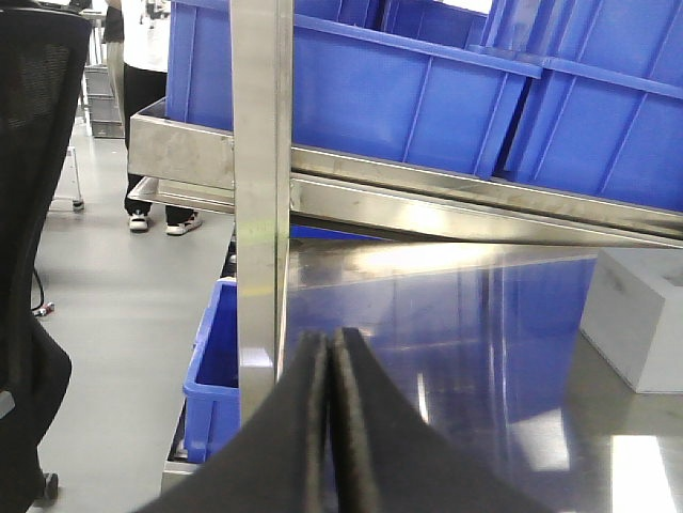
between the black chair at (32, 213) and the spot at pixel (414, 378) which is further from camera The black chair at (32, 213)
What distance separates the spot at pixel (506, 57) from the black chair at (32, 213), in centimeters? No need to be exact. Around 70 centimeters
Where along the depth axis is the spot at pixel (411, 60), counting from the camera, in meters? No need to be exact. Around 0.66 meters
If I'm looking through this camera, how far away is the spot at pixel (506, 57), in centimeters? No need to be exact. Around 78 centimeters
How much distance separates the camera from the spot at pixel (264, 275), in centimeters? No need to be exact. Around 64 centimeters
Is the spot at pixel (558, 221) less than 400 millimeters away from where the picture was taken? No
